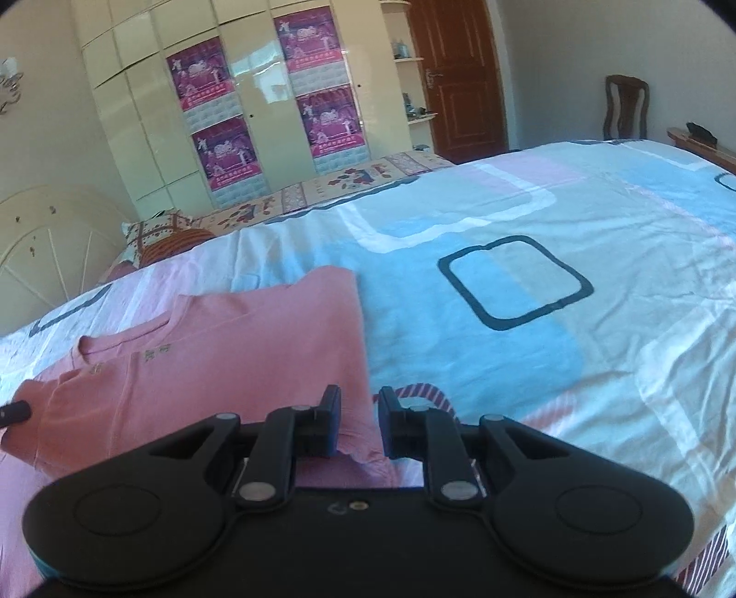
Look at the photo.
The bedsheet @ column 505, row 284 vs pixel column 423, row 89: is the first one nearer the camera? Yes
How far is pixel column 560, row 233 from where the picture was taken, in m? 0.292 m
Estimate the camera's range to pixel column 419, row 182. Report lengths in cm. 46.6 cm
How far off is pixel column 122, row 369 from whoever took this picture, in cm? 25.0 cm
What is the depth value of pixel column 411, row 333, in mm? 240 mm
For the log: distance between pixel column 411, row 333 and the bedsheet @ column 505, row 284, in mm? 89 mm
